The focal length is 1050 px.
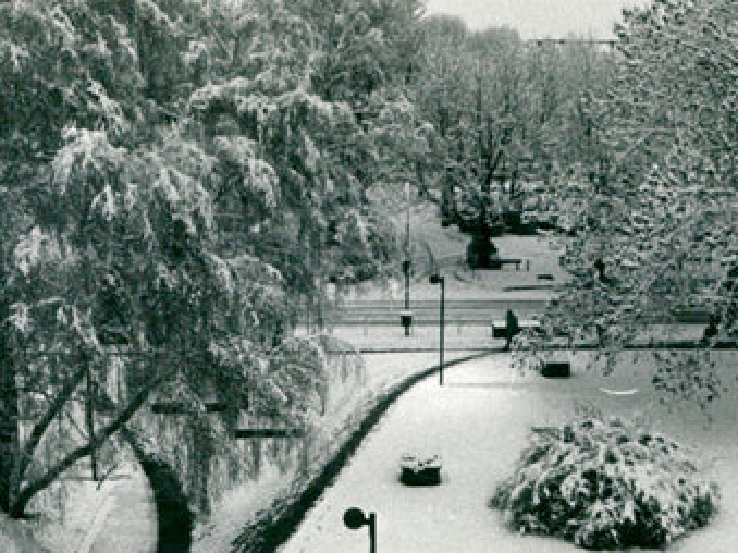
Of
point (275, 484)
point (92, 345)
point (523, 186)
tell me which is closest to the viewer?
point (92, 345)

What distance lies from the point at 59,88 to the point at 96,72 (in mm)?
777

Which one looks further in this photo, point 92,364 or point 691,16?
point 691,16

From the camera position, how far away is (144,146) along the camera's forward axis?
15433 millimetres

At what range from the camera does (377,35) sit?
131 ft

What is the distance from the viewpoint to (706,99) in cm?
2195

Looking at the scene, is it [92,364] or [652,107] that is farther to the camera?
[652,107]

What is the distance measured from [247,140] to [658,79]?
10.6 m

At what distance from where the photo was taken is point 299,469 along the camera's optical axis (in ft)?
65.4

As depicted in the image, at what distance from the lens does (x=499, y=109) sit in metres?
43.7

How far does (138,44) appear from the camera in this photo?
54.3 feet

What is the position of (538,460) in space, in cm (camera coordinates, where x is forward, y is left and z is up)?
(1841, -289, -319)

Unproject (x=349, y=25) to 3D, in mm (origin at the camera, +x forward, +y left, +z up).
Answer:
(40071, 829, 9305)

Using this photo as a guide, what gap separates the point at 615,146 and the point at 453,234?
22404 millimetres

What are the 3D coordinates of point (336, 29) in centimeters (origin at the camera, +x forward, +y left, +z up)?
(4032, 132, 922)

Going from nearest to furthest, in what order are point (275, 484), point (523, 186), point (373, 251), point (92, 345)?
point (92, 345) < point (275, 484) < point (373, 251) < point (523, 186)

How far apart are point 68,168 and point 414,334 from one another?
19.2m

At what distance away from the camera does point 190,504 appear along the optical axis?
1799 centimetres

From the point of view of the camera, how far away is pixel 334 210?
2253 cm

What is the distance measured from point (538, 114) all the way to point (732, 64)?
24607 mm

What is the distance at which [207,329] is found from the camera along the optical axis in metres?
15.8

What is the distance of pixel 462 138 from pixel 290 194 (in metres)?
25.6

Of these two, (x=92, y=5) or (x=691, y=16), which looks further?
(x=691, y=16)
